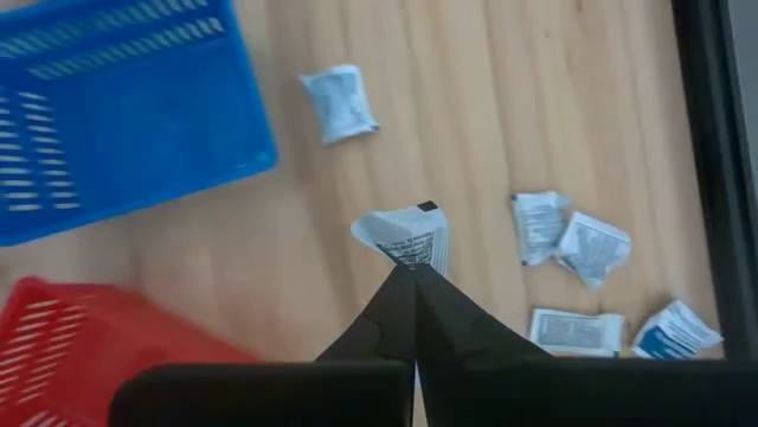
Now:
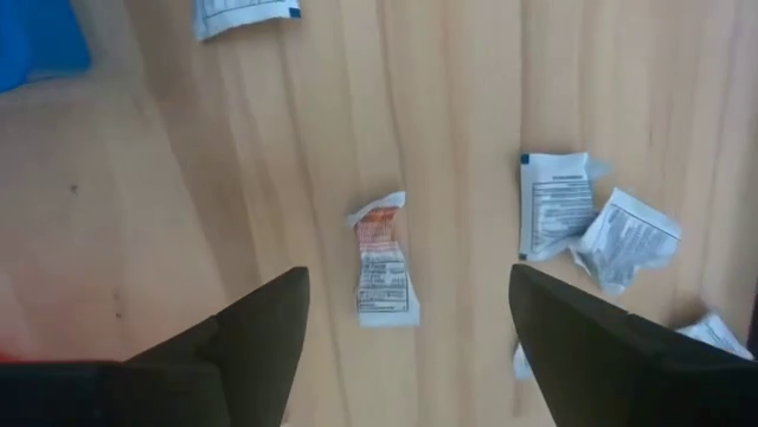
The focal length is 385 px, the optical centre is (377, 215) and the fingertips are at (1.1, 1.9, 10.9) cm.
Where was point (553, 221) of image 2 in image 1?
[539, 235]
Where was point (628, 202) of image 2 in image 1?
[587, 220]
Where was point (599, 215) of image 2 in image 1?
[568, 230]
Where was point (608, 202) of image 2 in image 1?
[572, 221]
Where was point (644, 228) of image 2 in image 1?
[603, 237]
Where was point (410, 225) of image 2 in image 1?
[447, 245]
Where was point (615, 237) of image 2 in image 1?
[583, 244]
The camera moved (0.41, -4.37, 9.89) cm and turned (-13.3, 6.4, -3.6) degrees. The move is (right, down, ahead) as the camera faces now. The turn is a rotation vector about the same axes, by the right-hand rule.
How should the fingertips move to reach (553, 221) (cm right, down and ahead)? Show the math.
Same point in image 1: (539, 235)
Lens distortion: small
Without the rotation = (539, 235) rotated by (13.3, -6.4, 3.6) degrees = (493, 154)
Parallax in y = 154 − 221 = -67 px
Pixels from centre = 154 − 215 = -61 px
Depth = (focal length × move down − pixels from centre × move ahead) / parallax = (385 × (-4.37) − (-61) × 9.89) / (-67) = (-1682.45 − (-603.29)) / (-67) = -1079.16 / (-67) = 16.1 cm
Right of the camera = (x − centre x) × depth / focal length = (553 − 377) × 16.1 / 385 = 7.4 cm
Down from the camera = (y − centre y) × depth / focal length = (221 − 215) × 16.1 / 385 = 0.3 cm
From the fingertips = (right, down, depth) − fingertips = (7.4, 0.3, 16.1) − (1.1, 1.9, 10.9) = (6.3, -1.6, 5.2) cm
Is that point where the fingertips would close? no
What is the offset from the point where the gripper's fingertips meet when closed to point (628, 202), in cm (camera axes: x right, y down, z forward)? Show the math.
Same point in image 1: (587, 220)
Lens distortion: small
Without the rotation = (587, 220) rotated by (13.3, -6.4, 3.6) degrees = (540, 143)
Parallax in x = 540 − 628 = -88 px
Pixels from centre = 540 − 377 = 163 px
Depth = (focal length × move right − pixels from centre × move ahead) / parallax = (385 × 0.41 − 163 × 9.89) / (-88) = (157.85 − 1612.07) / (-88) = -1454.22 / (-88) = 16.5 cm
Right of the camera = (x − centre x) × depth / focal length = (628 − 377) × 16.5 / 385 = 10.8 cm
Down from the camera = (y − centre y) × depth / focal length = (202 − 215) × 16.5 / 385 = -0.6 cm
From the fingertips = (right, down, depth) − fingertips = (10.8, -0.6, 16.5) − (1.1, 1.9, 10.9) = (9.7, -2.5, 5.6) cm
Is that point where the fingertips would close? no
